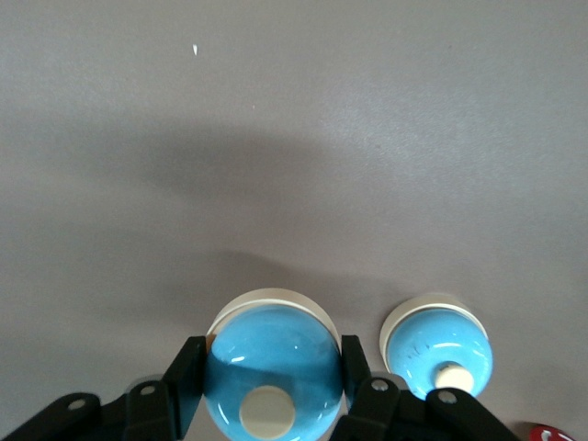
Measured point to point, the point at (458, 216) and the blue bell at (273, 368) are 14 cm apart.
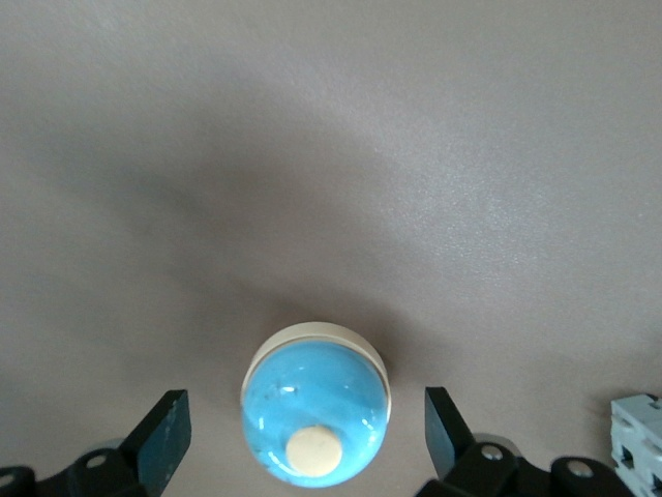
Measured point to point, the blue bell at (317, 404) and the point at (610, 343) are 13 cm apart.
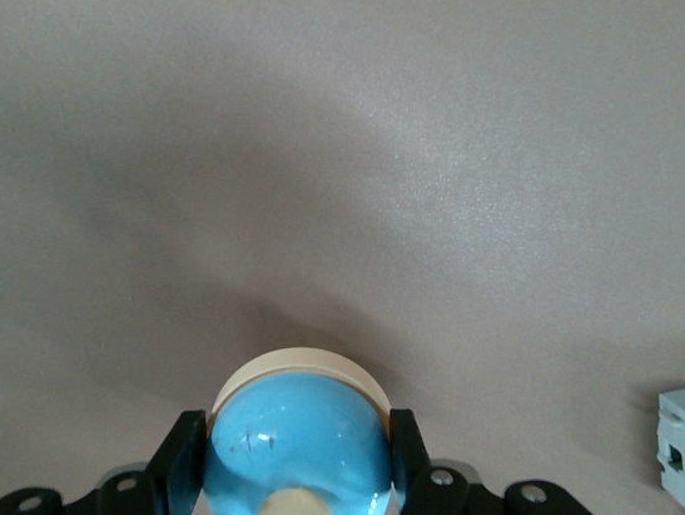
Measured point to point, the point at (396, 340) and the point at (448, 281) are 3 cm apart.
